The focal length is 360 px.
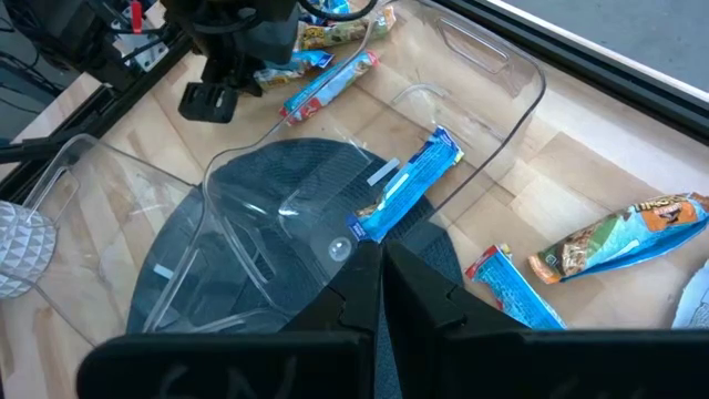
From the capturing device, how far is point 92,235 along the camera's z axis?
0.498 metres

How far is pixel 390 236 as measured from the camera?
0.349 metres

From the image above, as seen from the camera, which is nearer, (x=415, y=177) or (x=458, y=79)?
(x=415, y=177)

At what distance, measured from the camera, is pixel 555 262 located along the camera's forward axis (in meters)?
0.276

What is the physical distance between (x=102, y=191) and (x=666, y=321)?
657 mm

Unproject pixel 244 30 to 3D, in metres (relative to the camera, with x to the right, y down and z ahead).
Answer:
(-0.099, -0.153, 0.327)

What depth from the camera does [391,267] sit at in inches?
3.49

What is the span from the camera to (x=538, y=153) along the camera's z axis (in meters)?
0.330

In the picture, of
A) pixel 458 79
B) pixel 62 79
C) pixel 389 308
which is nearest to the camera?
pixel 389 308

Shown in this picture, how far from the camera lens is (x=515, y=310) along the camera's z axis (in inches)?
10.85

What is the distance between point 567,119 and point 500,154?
0.222 feet

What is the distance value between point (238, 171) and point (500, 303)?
1.065 ft

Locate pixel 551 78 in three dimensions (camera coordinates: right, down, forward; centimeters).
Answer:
(19.5, -11.8, 35.1)

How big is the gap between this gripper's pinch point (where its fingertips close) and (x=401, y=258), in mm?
19

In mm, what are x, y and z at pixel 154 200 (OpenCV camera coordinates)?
(-265, 2, 480)

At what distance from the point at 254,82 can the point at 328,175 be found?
15.3 cm

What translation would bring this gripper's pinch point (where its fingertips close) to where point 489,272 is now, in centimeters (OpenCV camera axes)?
(9.9, 4.0, 17.9)

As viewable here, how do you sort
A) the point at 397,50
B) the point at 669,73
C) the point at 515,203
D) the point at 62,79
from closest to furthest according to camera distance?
1. the point at 515,203
2. the point at 397,50
3. the point at 669,73
4. the point at 62,79

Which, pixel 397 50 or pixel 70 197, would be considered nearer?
pixel 397 50

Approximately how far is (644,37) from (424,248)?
1357 mm

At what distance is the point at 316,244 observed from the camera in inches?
14.67

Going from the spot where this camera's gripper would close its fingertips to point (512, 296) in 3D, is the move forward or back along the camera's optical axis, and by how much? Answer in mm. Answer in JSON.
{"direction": "forward", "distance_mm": 169}

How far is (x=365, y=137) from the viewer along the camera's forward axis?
1.318ft

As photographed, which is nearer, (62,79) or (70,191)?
(70,191)

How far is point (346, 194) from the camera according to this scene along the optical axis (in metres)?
0.381

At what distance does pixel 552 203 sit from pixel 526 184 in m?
0.027

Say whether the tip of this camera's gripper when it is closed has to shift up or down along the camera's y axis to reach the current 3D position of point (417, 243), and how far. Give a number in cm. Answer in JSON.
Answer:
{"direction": "down", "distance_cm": 2.3}
